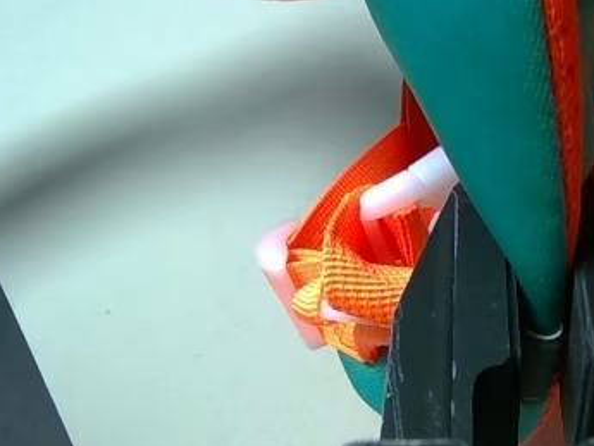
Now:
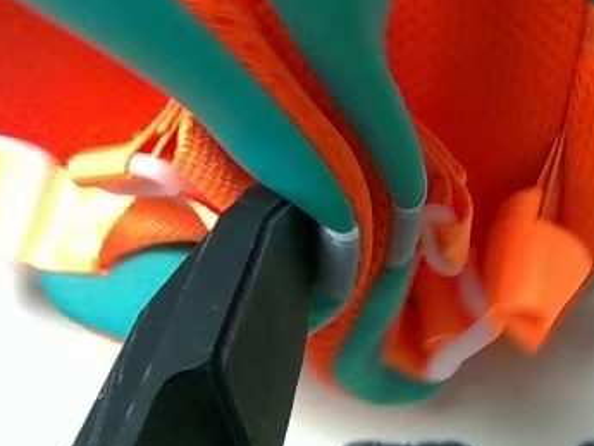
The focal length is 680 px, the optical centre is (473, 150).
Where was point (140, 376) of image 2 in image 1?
on the gripper
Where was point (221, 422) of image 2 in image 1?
on the gripper
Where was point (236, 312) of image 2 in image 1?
on the gripper
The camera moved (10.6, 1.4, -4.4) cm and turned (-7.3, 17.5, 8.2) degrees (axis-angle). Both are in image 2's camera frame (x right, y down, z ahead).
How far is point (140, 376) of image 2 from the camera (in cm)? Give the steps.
Same point in image 1: it moves with the camera, so can't triangulate
Estimated depth ≈ 7.5 cm
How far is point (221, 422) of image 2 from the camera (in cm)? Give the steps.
Same point in image 1: it moves with the camera, so can't triangulate
Estimated depth ≈ 8.2 cm
